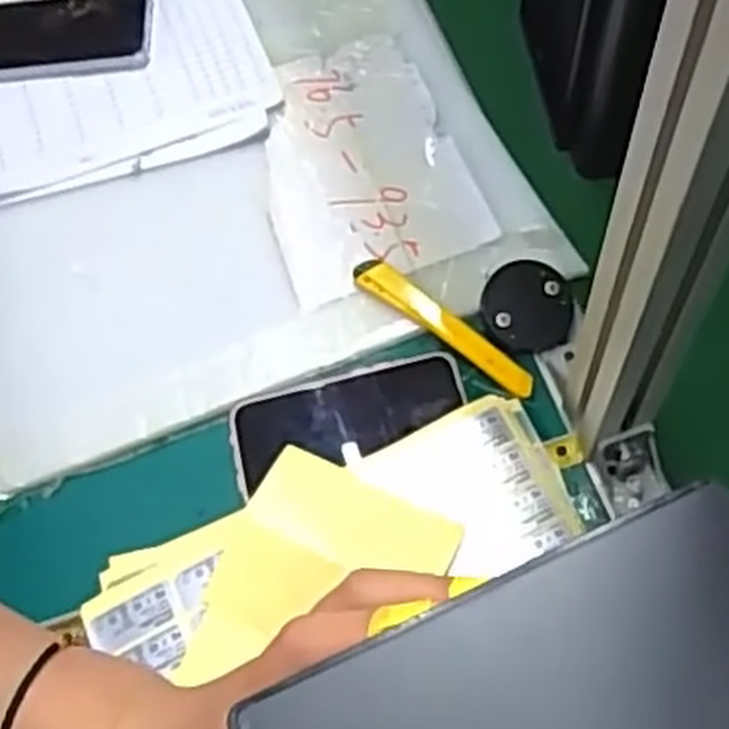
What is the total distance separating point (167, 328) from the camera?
2.273 feet

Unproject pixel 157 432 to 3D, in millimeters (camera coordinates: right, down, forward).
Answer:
(-131, 42, 653)

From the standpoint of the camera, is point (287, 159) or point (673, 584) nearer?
point (673, 584)

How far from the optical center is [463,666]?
24.6 centimetres

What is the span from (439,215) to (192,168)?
18.5 cm

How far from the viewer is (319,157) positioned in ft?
2.393

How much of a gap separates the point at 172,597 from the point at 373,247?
262 millimetres

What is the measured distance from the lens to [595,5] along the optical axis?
63.6 cm

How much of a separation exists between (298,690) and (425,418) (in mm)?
398

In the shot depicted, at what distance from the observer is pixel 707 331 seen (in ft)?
2.010

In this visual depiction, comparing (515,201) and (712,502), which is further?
(515,201)

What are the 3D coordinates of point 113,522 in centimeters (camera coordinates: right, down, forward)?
(-15.5, 9.7, 64.1)

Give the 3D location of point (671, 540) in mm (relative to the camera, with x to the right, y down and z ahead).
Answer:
(76, 43, 250)

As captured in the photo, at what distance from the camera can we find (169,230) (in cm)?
72.3

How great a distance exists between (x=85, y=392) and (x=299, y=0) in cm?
36.1

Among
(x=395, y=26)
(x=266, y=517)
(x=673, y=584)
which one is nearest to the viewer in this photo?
(x=673, y=584)

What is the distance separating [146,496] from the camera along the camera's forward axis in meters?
0.644

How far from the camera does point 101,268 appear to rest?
0.715 metres

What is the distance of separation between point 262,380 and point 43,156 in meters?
0.253

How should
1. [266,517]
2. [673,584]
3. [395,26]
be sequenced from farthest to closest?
1. [395,26]
2. [266,517]
3. [673,584]

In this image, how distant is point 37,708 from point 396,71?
21.31 inches

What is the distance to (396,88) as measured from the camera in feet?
2.465

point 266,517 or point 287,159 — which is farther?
point 287,159
